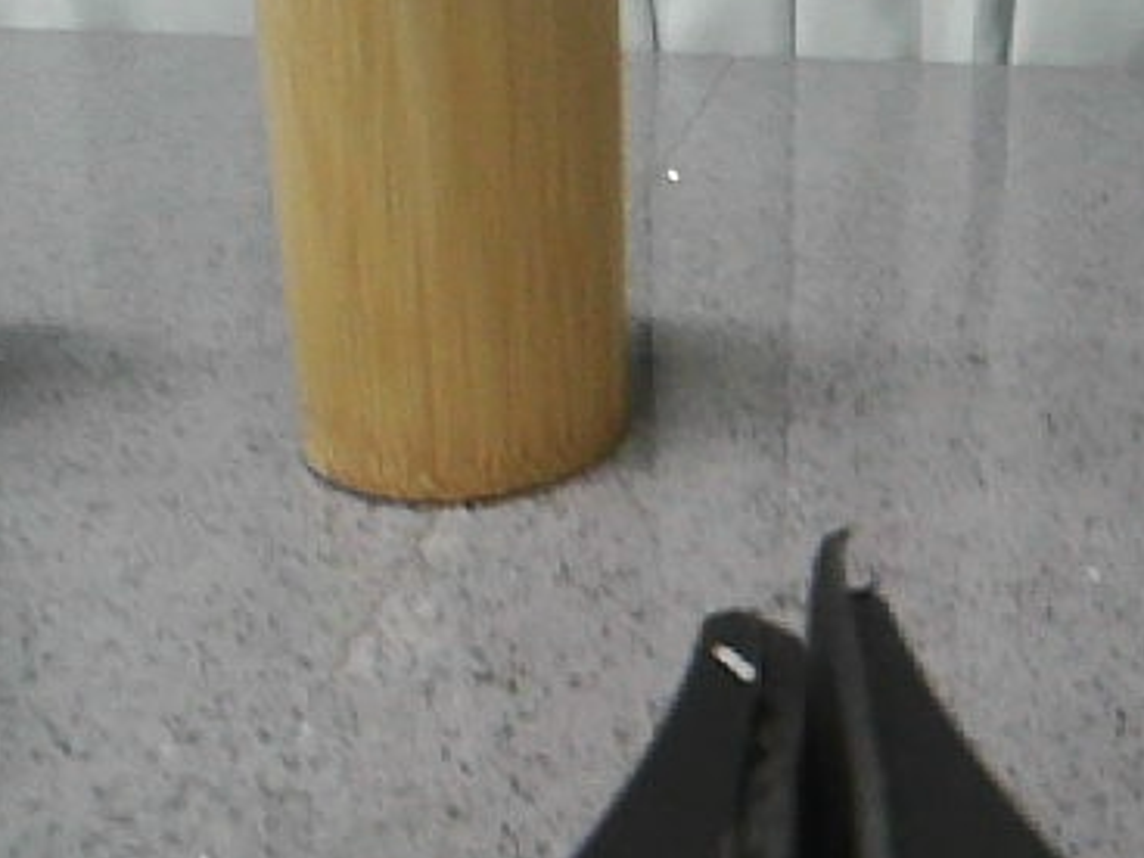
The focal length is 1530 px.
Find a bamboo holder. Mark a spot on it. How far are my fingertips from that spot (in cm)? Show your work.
Where the fingertips would meet: pixel (810, 723), depth ~ 11.7 cm
Bamboo holder: pixel (439, 26), depth ~ 31.5 cm
Ahead = object depth - fingertip depth = 31.5 - 11.7 = 19.8 cm
Right of the fingertips ~ -7.1 cm
Down from the fingertips ~ -8.9 cm
Distance = sqrt(ahead**2 + right**2 + down**2) = sqrt(19.8**2 + (-7.1)**2 + (-8.9)**2) = 22.8 cm
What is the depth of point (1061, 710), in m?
0.289
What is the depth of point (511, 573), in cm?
33.0
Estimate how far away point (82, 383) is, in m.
0.420
